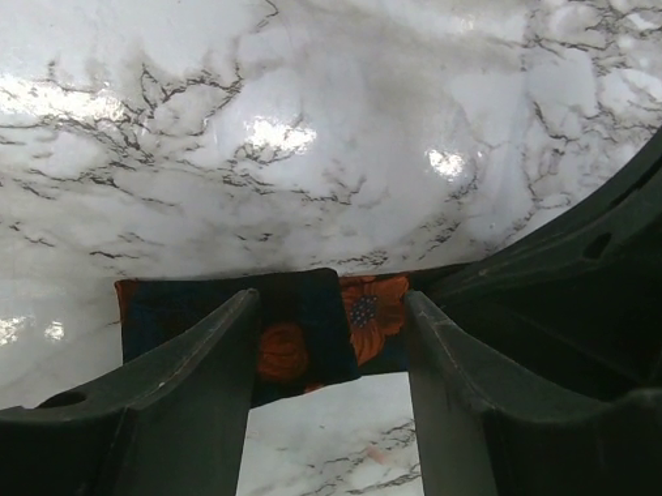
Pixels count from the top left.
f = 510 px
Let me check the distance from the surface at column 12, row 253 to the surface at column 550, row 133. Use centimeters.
21.0
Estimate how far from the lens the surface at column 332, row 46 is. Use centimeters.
17.8
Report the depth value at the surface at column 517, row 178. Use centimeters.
21.8
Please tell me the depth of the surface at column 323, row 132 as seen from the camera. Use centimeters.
18.1
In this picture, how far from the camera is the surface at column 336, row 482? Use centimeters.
20.3
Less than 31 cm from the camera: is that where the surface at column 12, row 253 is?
Yes
